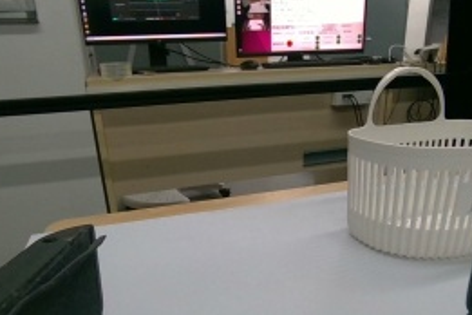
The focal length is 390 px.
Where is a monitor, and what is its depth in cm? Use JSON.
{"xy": [292, 28], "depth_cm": 173.7}
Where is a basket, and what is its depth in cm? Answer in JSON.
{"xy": [436, 169], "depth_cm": 30.8}
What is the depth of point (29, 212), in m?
1.353
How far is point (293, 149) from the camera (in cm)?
161.9
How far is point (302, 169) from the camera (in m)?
1.664
